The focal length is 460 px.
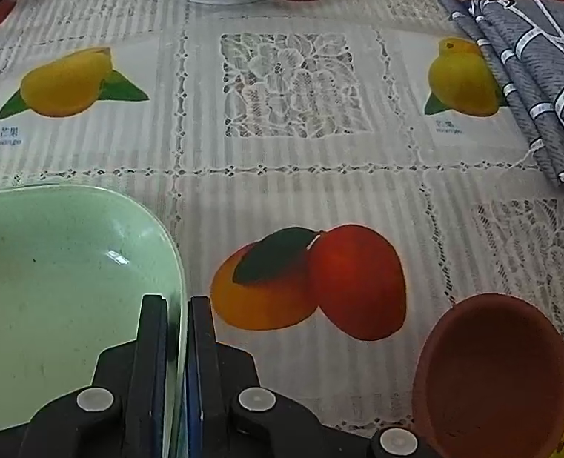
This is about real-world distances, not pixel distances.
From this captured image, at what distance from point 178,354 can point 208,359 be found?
0.68 inches

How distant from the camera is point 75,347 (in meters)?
0.133

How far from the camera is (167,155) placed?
0.721ft

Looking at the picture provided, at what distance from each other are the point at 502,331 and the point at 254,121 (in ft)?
0.519

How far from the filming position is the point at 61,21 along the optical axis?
276 mm

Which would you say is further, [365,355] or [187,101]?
[187,101]

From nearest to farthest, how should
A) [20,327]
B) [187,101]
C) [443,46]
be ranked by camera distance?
[20,327] < [187,101] < [443,46]

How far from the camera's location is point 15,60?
0.251 metres

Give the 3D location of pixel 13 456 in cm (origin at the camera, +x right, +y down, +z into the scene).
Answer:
(-4.2, 4.0, 6.0)

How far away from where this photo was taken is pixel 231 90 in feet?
0.802

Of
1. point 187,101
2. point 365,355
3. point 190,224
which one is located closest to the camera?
point 365,355

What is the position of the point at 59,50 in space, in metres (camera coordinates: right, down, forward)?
(-0.142, -0.117, 0.257)

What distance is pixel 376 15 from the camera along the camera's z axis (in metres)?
0.297

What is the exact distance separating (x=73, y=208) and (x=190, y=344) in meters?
0.073

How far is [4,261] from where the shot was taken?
14.6cm

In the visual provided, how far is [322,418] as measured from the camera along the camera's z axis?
0.542 feet

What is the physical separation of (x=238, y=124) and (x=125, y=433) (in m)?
0.185

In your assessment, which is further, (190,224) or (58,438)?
(190,224)

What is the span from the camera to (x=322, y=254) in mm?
200

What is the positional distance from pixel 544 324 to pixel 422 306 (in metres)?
0.056

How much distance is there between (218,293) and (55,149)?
119mm

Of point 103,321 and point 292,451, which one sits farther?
point 103,321

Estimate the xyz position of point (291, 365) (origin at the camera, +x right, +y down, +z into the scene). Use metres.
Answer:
(0.005, 0.053, 0.175)
